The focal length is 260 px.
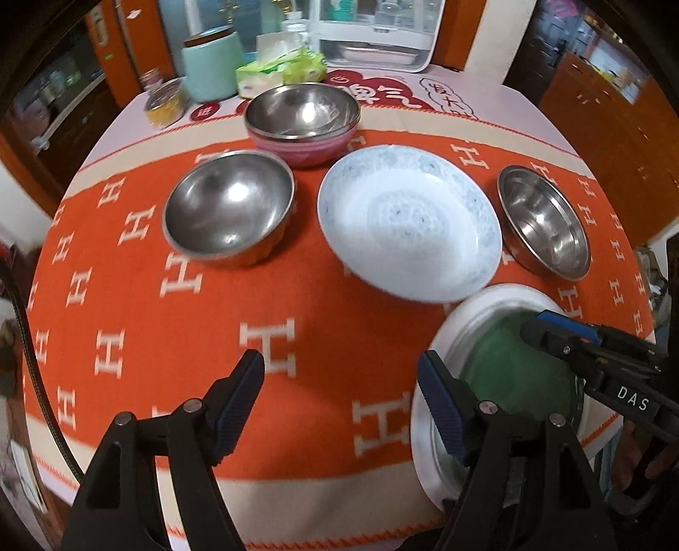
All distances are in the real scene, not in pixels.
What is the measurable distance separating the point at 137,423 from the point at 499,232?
294 mm

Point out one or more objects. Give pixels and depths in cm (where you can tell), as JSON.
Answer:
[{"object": "green plate", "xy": [501, 368], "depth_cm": 17.6}, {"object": "mint-green canister", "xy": [210, 65]}, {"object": "white plate", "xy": [409, 221], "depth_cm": 24.1}, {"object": "green tissue pack", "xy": [281, 70], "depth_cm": 28.1}, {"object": "white lidded container", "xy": [376, 38]}, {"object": "small yellow tin", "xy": [166, 108], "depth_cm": 28.0}]

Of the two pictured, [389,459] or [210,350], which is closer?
[389,459]

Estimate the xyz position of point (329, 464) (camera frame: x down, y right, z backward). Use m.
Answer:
(0.134, -0.007, -0.164)

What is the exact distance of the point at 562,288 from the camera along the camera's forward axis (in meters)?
0.23

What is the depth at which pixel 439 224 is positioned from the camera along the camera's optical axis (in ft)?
0.79

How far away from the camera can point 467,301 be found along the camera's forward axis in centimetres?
20.1

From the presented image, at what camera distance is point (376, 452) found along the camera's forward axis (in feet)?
0.56

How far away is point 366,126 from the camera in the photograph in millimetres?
309

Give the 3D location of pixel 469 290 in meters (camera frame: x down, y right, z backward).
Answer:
(0.003, 0.107, -0.193)

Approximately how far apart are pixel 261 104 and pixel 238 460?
1.123ft

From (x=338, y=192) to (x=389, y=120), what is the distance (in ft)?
0.63

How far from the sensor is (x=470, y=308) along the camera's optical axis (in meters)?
0.20

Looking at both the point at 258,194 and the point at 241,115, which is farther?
the point at 241,115

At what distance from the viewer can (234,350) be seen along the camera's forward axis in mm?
193

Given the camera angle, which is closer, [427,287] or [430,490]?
[430,490]

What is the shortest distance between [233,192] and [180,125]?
10.39 inches

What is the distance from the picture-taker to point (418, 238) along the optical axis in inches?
9.22
